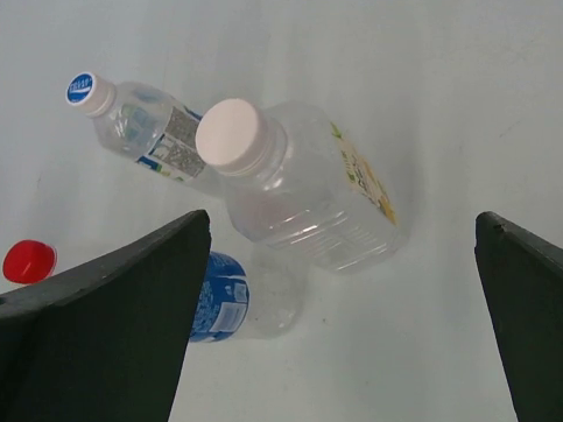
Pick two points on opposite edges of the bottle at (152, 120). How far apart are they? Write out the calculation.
Physical span ≈ 6.1 cm
Opposite edges: (134, 160), (165, 94)
Span in pixels = √((165 - 134)² + (160 - 94)²) = 73 px
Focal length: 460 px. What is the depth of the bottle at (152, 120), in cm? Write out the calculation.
Depth = focal length · physical span / span in pixels = 460 · 6.1 / 73 = 38.4 cm
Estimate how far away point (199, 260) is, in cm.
13.9
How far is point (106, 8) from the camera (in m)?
0.687
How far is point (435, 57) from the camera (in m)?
0.464
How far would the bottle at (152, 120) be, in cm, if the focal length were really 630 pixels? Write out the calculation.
Depth = focal length · physical span / span in pixels = 630 · 6.1 / 73 = 52.6 cm
